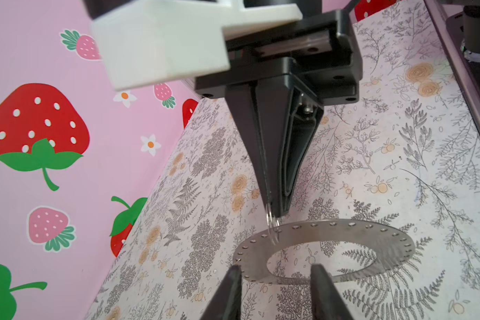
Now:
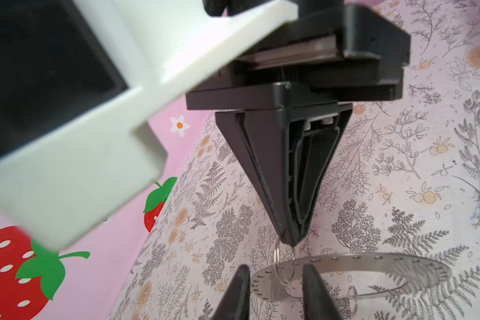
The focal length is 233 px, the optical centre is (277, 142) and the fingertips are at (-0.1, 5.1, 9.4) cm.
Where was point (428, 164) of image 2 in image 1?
[381, 161]
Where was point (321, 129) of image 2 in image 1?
[303, 117]
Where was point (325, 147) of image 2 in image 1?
[304, 137]
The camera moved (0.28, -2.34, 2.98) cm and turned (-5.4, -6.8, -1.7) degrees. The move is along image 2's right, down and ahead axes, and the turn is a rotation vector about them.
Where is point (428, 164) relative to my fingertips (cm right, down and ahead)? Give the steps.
Same point in image 1: (381, 161)
Lens distortion: small
Without the rotation = (381, 161) rotated by (5.4, 6.8, 1.7) degrees = (415, 143)
Disparity in y = 143 - 164 = -21 px
Pixels from centre = 143 - 142 = 1 px
Depth = (focal length × move down - pixels from centre × move ahead) / disparity = (233 × (-2.34) - 1 × 2.98) / (-21) = (-545.22 - 2.98) / (-21) = -548.2 / (-21) = 26.1 cm
Right of the camera ≈ 17.0 cm
Down from the camera ≈ 2.3 cm
From the fingertips = (right, down, depth) - fingertips = (17.0, 2.3, 26.1) - (-0.1, 5.1, 9.4) = (17.1, -2.8, 16.7) cm
Between the fingers? no
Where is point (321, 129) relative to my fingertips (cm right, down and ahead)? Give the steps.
Same point in image 1: (303, 117)
Lens distortion: small
Without the rotation = (303, 117) rotated by (5.4, 6.8, 1.7) degrees = (333, 95)
Disparity in y = 95 - 129 = -34 px
Pixels from centre = 95 - 142 = -47 px
Depth = (focal length × move down - pixels from centre × move ahead) / disparity = (233 × (-2.34) - (-47) × 2.98) / (-34) = (-545.22 - (-140.06)) / (-34) = -405.16 / (-34) = 11.9 cm
Right of the camera = (x - centre x) × depth / focal length = (321 - 277) × 11.9 / 233 = 2.2 cm
Down from the camera = (y - centre y) × depth / focal length = (129 - 142) × 11.9 / 233 = -0.7 cm
From the fingertips = (right, down, depth) - fingertips = (2.2, -0.7, 11.9) - (-0.1, 5.1, 9.4) = (2.3, -5.8, 2.5) cm
Between the fingers? no
